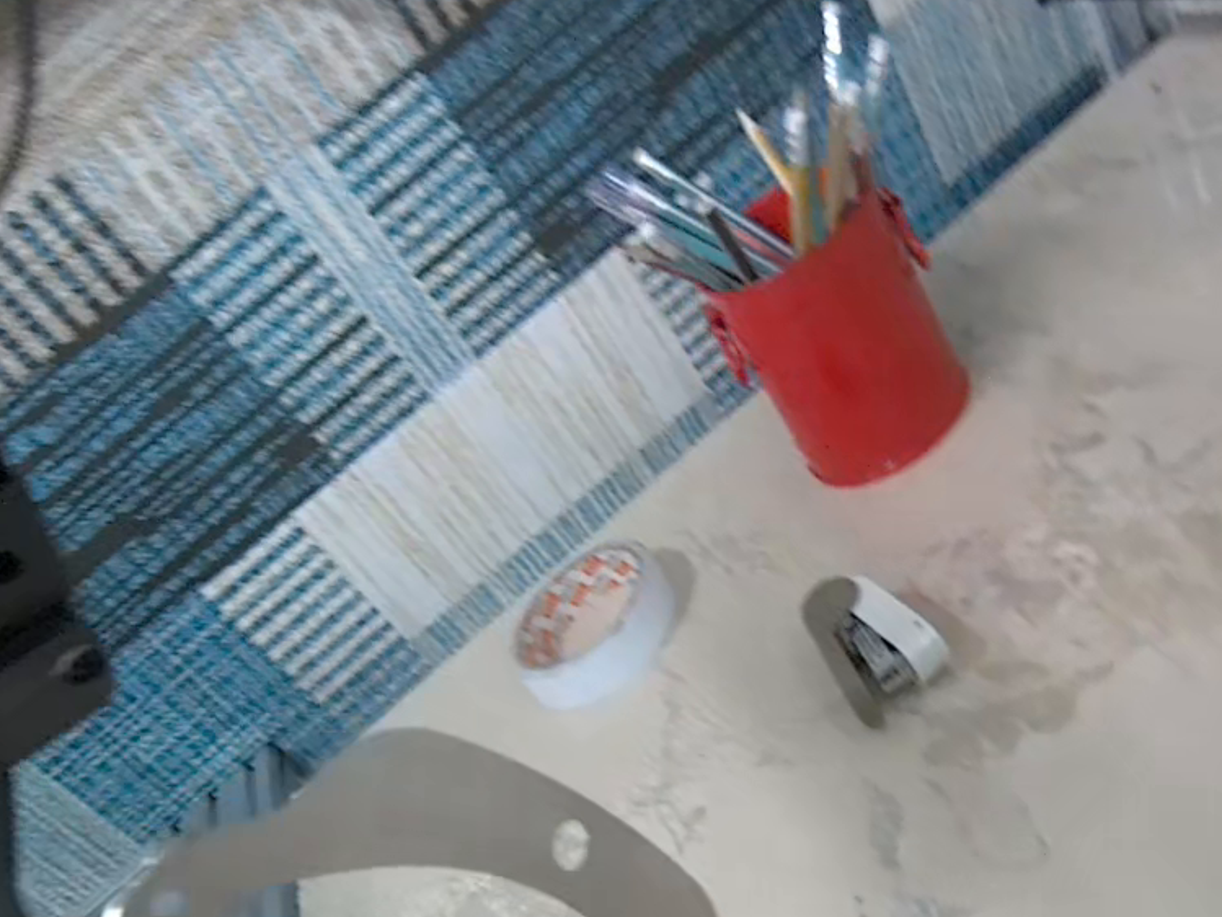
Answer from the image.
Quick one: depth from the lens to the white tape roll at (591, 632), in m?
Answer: Approx. 0.555 m.
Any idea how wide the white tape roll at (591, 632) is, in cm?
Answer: Approx. 8.7 cm.
